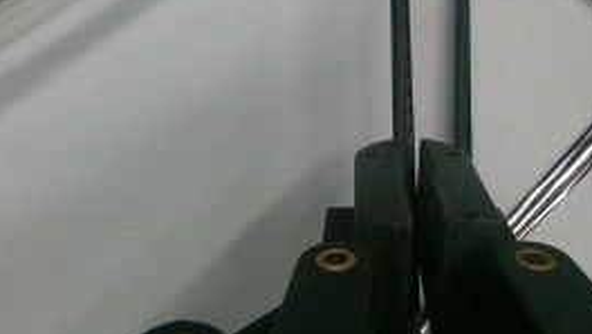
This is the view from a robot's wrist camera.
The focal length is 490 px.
- depth of point (182, 128) (metres): 0.138
- extra camera distance point (227, 10) compared to point (259, 196) (metres): 0.022
- point (375, 223) depth (from camera) (metres): 0.076
- camera distance difference point (1, 218) vs point (333, 272) (metres): 0.062
- depth reading for point (95, 48) (metres): 0.148
- d(point (95, 48), point (259, 196)) (metres): 0.066
- point (182, 128) to point (1, 218) dist (metres): 0.048
- distance between point (333, 272) and point (375, 223) (metres): 0.013
